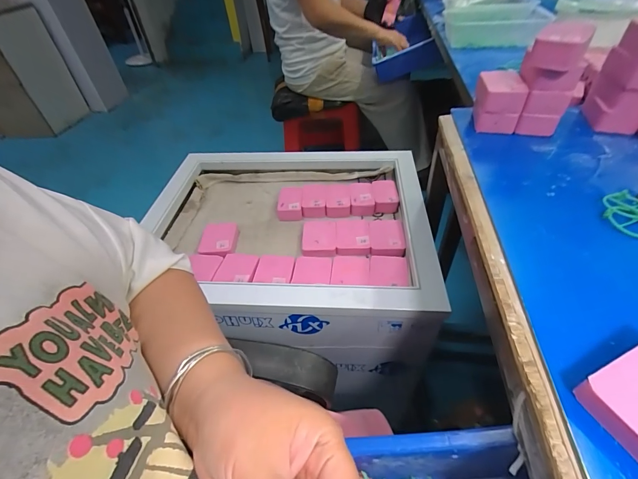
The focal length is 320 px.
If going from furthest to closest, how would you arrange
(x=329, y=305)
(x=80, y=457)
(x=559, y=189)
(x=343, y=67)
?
(x=343, y=67), (x=329, y=305), (x=559, y=189), (x=80, y=457)

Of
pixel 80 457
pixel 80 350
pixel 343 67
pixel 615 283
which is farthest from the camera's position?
pixel 343 67

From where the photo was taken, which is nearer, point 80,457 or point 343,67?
point 80,457

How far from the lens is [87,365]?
0.16m

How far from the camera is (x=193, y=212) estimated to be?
0.63 meters

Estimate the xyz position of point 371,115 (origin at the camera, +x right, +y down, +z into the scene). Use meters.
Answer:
(0.208, -0.493, 1.267)

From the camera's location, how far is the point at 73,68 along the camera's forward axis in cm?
218.1

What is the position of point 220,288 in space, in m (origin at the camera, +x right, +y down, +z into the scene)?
(-0.141, 0.070, 0.458)

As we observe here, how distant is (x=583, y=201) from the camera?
0.31 m

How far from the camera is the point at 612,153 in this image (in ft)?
1.19

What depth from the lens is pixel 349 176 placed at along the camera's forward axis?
69.0 cm

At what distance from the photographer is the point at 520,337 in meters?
0.22

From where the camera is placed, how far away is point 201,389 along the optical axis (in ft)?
0.63

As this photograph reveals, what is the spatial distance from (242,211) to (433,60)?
2.677 feet

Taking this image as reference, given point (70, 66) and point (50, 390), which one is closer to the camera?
point (50, 390)

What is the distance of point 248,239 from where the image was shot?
23.28 inches

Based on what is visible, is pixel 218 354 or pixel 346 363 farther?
pixel 346 363

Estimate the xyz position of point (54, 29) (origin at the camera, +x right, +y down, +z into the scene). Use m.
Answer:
(-1.682, -1.333, 2.019)

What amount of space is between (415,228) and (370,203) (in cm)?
9.9

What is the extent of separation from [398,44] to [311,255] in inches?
34.27

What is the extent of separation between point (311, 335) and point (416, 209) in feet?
0.92

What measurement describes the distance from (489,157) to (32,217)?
0.43 m

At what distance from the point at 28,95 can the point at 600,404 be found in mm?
2865
